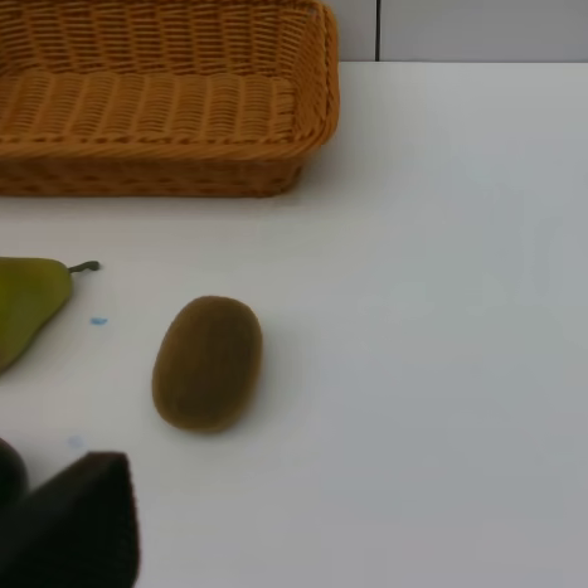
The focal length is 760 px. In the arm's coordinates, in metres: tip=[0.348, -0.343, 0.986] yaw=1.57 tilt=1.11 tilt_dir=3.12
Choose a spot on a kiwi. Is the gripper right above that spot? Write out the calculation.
Kiwi: pixel (205, 363)
Spot straight below the gripper: below the picture
Offset right in the picture ~ -0.102 m
Offset up in the picture ~ 0.188 m
Picture right, in the arm's axes = (cos(yaw), sin(yaw)) = (cos(1.57), sin(1.57)) = (0.001, 1.000)
Picture up, in the arm's axes = (-sin(yaw), cos(yaw)) = (-1.000, 0.001)
Move = offset right * picture right + offset up * picture up = -0.102 * (0.001, 1.000) + 0.188 * (-1.000, 0.001) = (-0.188, -0.102) m
Goal = tip + move = (0.348, -0.343) + (-0.188, -0.102) = (0.160, -0.445) m
Length of the move = sqrt((-0.188)**2 + (-0.102)**2) = 0.214 m
Lined up (within 0.02 m)? 0.214 >= 0.02, so no
